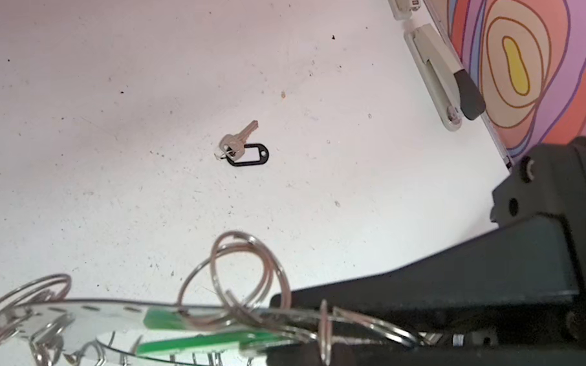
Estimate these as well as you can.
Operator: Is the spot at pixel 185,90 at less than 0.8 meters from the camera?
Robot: yep
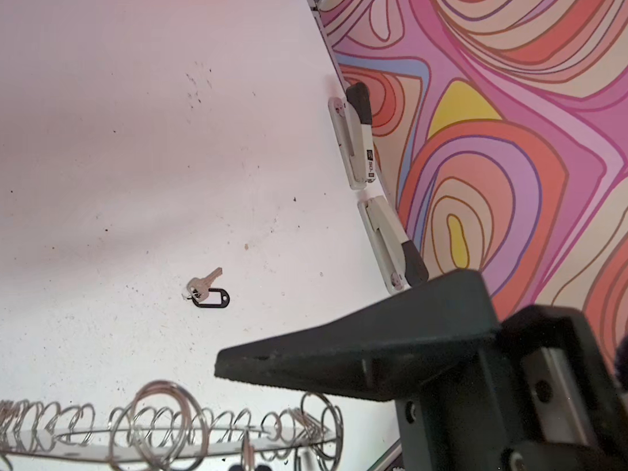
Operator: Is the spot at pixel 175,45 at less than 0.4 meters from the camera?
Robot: nope
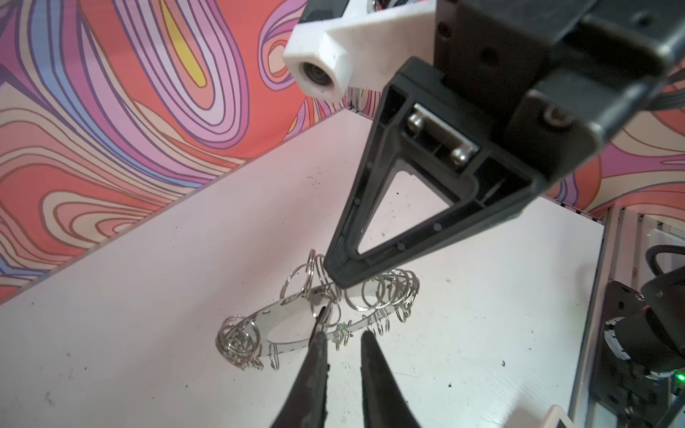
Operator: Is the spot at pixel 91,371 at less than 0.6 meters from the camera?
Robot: yep
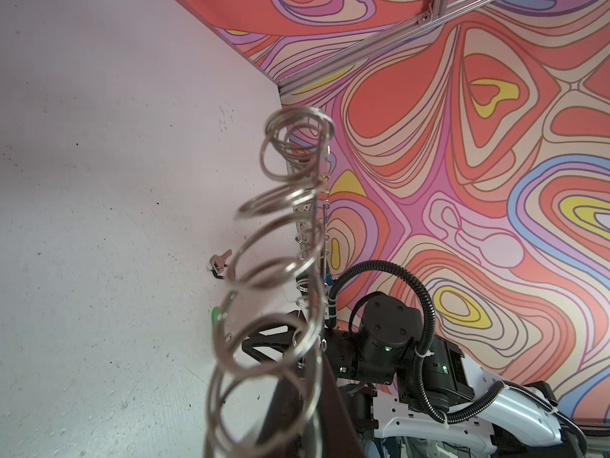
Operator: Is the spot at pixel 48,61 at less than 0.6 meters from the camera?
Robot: yep
